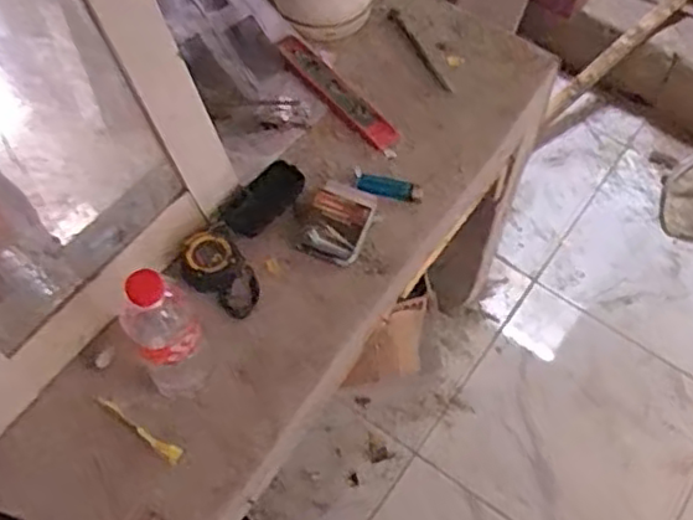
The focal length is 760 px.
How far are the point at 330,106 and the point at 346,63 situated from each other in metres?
0.079

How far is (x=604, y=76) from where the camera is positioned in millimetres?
1915

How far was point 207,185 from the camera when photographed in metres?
0.898

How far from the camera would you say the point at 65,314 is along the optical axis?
812 millimetres

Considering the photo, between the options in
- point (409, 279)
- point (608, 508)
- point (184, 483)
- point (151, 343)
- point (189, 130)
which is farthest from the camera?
point (608, 508)

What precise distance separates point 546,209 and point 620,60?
0.447 metres

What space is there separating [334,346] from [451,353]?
788 millimetres

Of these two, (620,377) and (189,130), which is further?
(620,377)

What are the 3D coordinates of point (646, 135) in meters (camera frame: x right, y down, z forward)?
(0.779, -0.321, 1.930)

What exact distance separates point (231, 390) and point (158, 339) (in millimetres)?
147

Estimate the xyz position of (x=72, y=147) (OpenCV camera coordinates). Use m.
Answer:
(-0.268, -0.111, 0.767)

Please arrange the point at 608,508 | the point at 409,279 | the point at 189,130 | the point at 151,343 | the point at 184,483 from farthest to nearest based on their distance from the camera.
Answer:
the point at 608,508, the point at 409,279, the point at 189,130, the point at 184,483, the point at 151,343

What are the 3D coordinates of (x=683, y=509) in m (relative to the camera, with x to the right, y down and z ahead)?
(0.664, 0.491, 1.454)

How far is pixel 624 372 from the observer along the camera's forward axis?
1604mm

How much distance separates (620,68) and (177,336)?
1595 mm

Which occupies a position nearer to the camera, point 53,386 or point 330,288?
point 53,386

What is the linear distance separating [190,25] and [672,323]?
3.979 ft

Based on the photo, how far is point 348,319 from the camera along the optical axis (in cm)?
87.3

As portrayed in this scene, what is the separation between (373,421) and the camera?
151.4 cm

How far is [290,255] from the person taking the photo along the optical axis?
912 mm

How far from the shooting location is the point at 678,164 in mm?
1865

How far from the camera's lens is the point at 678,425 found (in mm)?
1542

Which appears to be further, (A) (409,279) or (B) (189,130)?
(A) (409,279)
